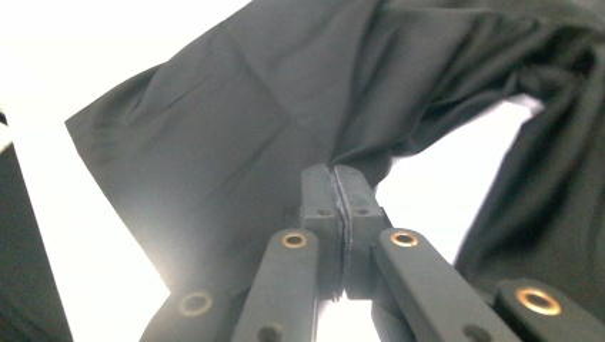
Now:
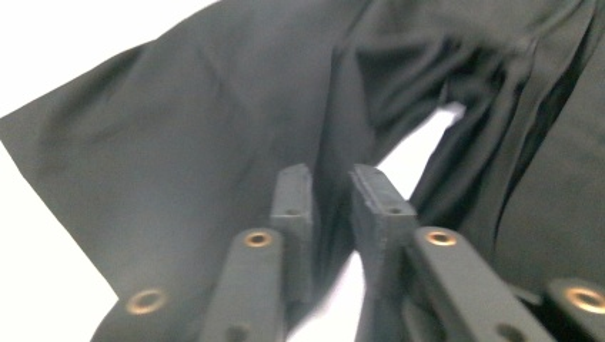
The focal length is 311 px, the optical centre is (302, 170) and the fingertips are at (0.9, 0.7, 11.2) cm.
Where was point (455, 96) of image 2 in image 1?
[527, 84]
